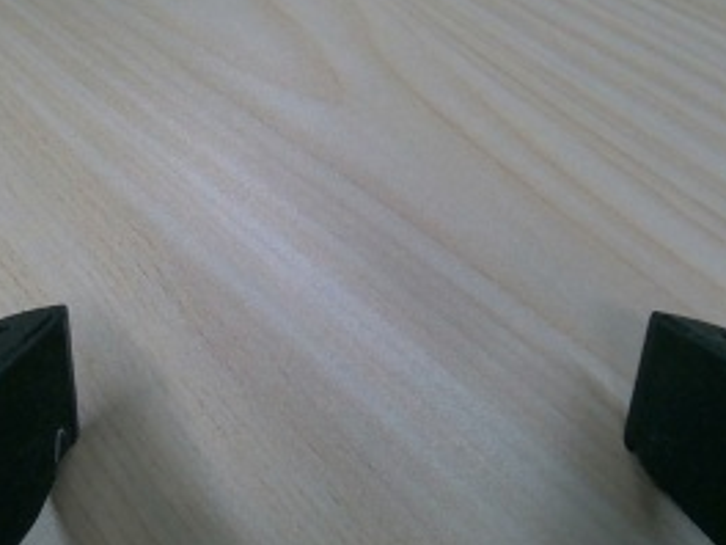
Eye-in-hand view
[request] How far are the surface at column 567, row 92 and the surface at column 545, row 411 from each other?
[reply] That's roughly 7.6 cm.
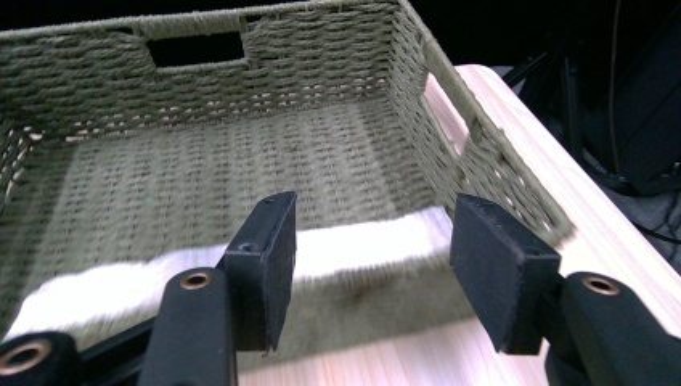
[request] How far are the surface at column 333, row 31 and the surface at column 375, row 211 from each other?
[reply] That's roughly 17.7 cm.
